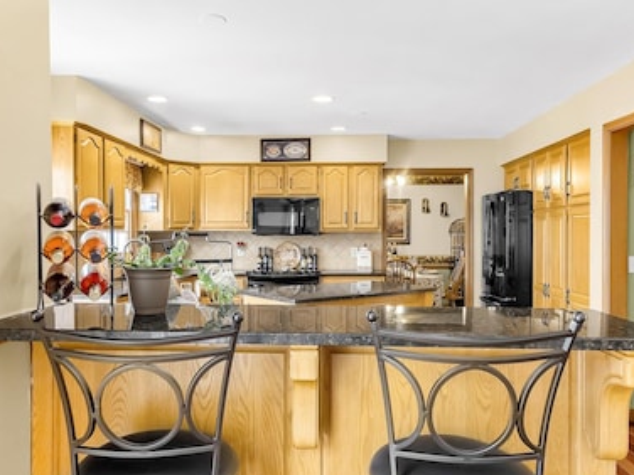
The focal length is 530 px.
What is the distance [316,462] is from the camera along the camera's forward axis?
5.46 ft

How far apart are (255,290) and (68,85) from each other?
6.48ft

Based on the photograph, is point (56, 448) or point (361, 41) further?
point (361, 41)

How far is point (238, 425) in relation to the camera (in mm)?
1682

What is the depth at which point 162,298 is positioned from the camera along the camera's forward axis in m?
1.73

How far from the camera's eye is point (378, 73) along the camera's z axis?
12.3ft

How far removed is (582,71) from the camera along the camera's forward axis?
12.1 ft

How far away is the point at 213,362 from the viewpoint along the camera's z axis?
119cm

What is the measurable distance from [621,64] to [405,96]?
1.54m

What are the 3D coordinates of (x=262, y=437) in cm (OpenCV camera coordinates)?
(-17, 63, 168)

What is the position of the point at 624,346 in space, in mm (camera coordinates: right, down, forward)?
(794, 281, 1372)

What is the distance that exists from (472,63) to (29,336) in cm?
312

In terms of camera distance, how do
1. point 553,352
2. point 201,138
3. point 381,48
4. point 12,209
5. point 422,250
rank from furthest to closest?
point 422,250 > point 201,138 > point 381,48 > point 12,209 > point 553,352

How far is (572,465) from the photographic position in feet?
5.39

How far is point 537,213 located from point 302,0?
344 centimetres

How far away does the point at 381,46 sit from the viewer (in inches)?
127

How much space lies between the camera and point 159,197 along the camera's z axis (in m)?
5.59

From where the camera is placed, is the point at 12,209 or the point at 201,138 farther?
the point at 201,138

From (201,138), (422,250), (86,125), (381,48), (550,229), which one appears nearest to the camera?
(381,48)

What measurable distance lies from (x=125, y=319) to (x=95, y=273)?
237 mm

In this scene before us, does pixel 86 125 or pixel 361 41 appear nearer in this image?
pixel 361 41

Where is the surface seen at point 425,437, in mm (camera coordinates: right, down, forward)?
(306, 564, 1499)

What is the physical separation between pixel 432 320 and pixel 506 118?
4.08 metres
